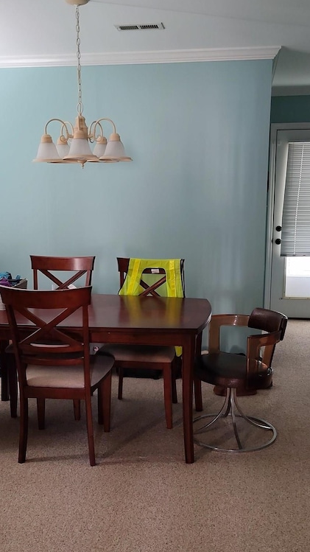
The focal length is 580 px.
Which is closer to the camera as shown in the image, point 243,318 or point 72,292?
point 72,292

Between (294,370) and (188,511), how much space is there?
7.73ft

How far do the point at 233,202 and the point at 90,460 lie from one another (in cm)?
245

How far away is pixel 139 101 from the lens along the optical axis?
4657 millimetres

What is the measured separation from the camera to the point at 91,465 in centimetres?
301

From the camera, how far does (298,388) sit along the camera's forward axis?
4.26 m

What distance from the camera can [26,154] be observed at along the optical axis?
4.84 m

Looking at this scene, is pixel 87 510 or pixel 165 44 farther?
pixel 165 44

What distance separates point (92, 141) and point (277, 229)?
3348mm

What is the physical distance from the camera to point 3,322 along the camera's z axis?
10.2 ft

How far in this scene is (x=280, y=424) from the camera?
3567 mm

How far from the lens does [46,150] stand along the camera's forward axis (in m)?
3.29

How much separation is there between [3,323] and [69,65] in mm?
2502

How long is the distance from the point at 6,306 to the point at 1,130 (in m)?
2.43

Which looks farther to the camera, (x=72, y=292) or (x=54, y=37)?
(x=54, y=37)

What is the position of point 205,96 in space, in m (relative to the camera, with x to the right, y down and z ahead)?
(0.38, -1.37, 4.56)

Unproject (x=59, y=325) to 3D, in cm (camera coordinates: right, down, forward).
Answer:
(-50, 26, 299)

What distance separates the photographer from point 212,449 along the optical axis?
3199 millimetres

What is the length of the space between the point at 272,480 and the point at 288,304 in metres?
3.85

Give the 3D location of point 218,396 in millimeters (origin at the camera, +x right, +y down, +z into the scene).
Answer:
(450, 860, 4073)

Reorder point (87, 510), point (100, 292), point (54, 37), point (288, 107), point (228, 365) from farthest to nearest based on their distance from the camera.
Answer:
1. point (288, 107)
2. point (100, 292)
3. point (54, 37)
4. point (228, 365)
5. point (87, 510)

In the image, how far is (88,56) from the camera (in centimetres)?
460

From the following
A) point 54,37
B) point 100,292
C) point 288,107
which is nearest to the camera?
point 54,37
